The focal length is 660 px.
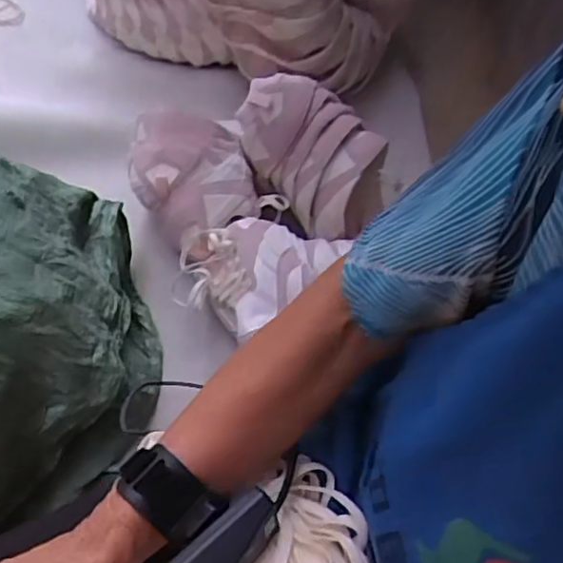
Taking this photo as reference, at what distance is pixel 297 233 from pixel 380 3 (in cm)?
50.2

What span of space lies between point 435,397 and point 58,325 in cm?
46.8

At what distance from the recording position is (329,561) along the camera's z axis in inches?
14.71

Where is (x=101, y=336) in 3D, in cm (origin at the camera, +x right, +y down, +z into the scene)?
(-20.4, 6.2, 72.7)

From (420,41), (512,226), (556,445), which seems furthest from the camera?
(420,41)

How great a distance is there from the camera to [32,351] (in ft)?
2.151

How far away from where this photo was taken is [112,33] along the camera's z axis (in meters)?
1.221

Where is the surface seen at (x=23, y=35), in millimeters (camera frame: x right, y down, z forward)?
(-474, -450, 1203)

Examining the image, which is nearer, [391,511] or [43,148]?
[391,511]

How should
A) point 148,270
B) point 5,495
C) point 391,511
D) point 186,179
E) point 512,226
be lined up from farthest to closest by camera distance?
point 148,270, point 186,179, point 5,495, point 391,511, point 512,226

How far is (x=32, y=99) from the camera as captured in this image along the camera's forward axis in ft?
3.675

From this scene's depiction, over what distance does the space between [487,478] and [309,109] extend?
2.334 ft

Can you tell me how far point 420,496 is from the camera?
1.088 feet

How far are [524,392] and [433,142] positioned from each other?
3.575ft

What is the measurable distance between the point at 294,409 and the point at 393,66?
37.66 inches

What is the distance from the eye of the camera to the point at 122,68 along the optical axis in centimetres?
118.8

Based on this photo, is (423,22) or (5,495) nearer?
(5,495)

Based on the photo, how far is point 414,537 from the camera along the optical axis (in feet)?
1.096

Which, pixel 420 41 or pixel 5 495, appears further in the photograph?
pixel 420 41

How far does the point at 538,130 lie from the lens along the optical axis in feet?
0.991

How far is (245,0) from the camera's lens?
1.060m

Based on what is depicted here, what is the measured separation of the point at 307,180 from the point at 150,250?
289mm

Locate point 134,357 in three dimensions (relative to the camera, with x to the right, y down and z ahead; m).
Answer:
(-0.201, 0.103, 0.878)
